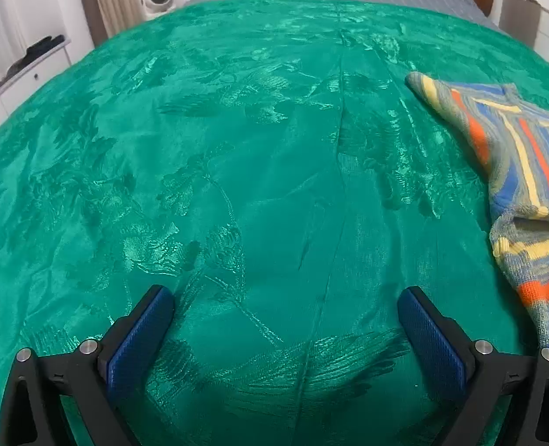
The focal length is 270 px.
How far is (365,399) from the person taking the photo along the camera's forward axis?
2.60 inches

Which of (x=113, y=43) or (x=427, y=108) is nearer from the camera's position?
(x=427, y=108)

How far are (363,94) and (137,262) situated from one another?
0.17 meters

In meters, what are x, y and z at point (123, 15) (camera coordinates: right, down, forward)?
(-1.116, -1.470, 1.280)

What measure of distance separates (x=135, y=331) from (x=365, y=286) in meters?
0.08

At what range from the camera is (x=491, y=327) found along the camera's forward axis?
0.231ft

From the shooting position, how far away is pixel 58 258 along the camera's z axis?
10.7 centimetres

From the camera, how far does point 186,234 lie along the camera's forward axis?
109mm

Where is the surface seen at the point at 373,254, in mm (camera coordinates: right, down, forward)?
(37, 12, 96)

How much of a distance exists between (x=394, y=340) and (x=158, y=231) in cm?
10.3

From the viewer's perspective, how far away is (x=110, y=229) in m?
0.11

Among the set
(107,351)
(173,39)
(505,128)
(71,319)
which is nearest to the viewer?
(107,351)

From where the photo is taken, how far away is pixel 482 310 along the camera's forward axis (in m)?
0.07

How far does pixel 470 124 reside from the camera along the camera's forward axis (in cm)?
12.2

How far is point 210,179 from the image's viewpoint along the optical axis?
0.418ft

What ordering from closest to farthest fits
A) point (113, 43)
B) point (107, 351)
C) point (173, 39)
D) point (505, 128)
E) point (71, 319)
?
1. point (107, 351)
2. point (71, 319)
3. point (505, 128)
4. point (173, 39)
5. point (113, 43)

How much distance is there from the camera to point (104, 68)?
295mm

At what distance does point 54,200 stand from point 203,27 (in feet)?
1.34

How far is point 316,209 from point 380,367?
0.218 ft

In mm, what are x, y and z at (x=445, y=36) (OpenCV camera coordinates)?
(310, -338, 327)

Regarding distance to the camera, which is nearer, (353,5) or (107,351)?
(107,351)

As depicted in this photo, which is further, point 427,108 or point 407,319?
point 427,108

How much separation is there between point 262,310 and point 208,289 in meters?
0.02
